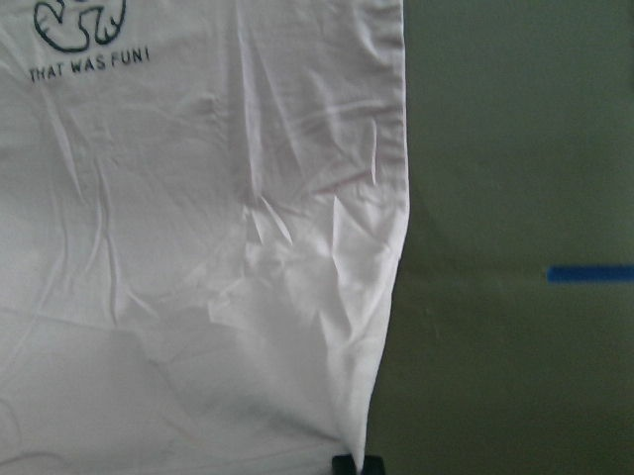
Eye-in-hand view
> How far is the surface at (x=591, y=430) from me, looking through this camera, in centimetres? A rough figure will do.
~28 cm
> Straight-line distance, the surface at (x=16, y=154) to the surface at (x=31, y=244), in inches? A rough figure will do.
~3 in
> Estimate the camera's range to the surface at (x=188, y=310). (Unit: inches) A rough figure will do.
~12 in
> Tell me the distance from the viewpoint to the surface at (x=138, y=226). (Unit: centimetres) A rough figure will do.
~34 cm
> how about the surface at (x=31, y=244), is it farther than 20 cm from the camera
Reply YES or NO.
YES
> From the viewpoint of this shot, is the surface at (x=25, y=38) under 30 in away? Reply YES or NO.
YES
